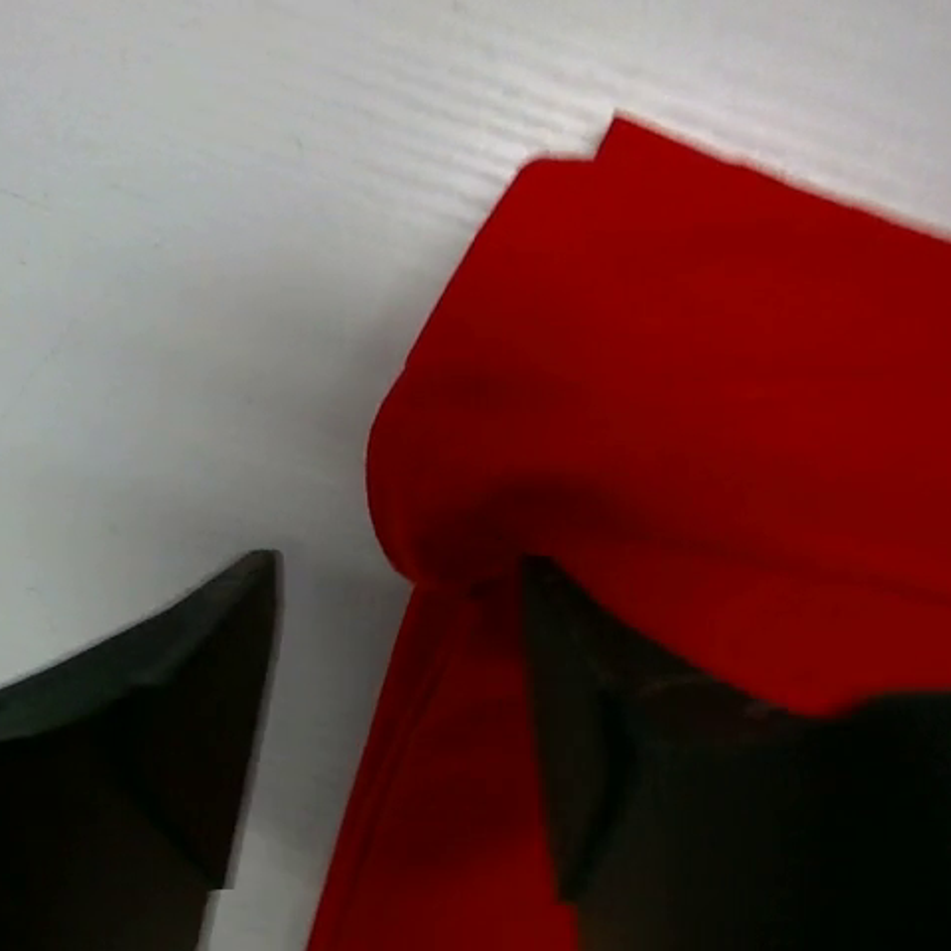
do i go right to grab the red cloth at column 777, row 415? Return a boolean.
true
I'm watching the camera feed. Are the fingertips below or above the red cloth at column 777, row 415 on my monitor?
Below.
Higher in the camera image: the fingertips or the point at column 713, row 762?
The fingertips.
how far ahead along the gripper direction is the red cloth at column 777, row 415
Approx. 1.8cm.
